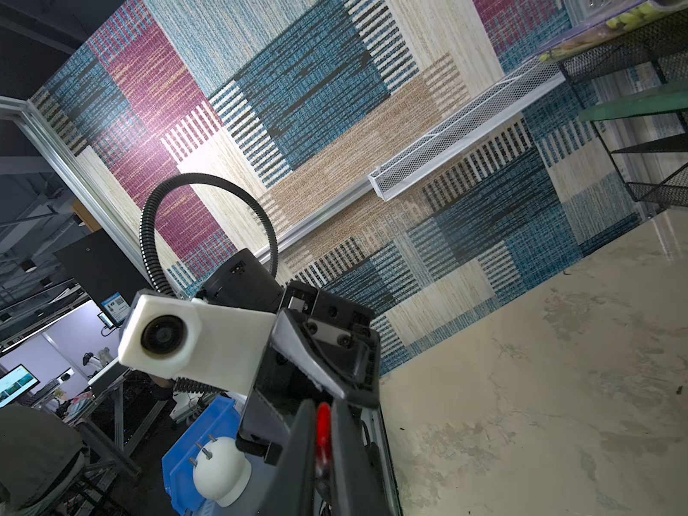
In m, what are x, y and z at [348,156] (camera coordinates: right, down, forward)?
(0.007, -0.207, 0.637)

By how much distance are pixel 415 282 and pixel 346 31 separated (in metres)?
0.528

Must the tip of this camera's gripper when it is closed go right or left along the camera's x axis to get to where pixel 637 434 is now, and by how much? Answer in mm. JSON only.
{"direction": "right", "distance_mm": 366}

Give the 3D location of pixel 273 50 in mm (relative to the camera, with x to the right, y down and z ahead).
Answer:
(-144, -390, 571)

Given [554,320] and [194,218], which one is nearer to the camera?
[554,320]

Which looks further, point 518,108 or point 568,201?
point 568,201

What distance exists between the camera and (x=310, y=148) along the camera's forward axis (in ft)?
2.056

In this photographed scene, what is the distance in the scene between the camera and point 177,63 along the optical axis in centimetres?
56.4

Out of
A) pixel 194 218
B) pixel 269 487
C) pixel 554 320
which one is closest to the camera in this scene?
pixel 269 487

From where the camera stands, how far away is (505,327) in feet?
2.073

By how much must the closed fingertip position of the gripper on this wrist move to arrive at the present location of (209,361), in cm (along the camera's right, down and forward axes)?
(-7.0, 0.5, 6.5)

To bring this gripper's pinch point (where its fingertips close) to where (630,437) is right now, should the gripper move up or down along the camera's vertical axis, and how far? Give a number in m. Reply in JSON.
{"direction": "down", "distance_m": 0.158}

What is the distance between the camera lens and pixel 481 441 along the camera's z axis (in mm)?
479

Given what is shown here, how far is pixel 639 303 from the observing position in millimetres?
516

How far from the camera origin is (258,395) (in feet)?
0.533

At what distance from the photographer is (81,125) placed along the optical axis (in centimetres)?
58.1

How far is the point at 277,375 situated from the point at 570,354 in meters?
0.545

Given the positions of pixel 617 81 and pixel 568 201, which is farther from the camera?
pixel 568 201

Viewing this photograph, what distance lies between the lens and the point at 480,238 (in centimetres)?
70.4

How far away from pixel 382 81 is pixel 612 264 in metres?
0.569

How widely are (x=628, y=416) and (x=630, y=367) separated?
0.250ft

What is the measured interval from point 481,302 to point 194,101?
0.788 meters

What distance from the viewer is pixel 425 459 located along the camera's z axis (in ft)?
1.657

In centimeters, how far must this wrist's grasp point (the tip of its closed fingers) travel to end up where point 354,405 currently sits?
2.5

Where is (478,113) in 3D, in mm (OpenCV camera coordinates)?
(256, -259, 574)

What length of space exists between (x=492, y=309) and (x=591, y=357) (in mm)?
269

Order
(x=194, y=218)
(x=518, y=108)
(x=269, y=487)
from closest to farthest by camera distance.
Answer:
(x=269, y=487)
(x=518, y=108)
(x=194, y=218)
